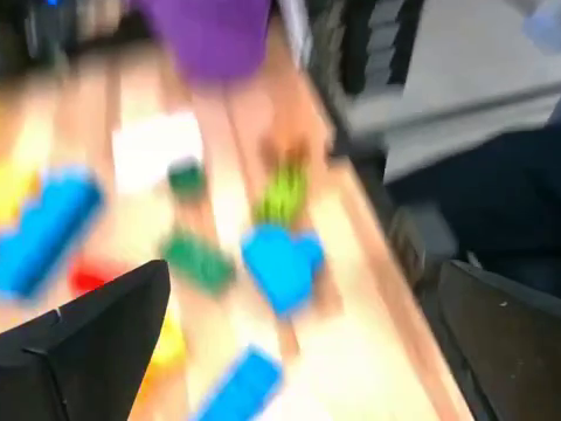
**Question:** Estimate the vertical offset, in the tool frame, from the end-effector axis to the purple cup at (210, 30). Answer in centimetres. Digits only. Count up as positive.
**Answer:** 10.0

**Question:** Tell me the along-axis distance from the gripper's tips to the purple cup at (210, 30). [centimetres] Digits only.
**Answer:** 33.2

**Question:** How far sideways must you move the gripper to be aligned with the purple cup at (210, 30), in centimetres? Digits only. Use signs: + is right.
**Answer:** -7.7

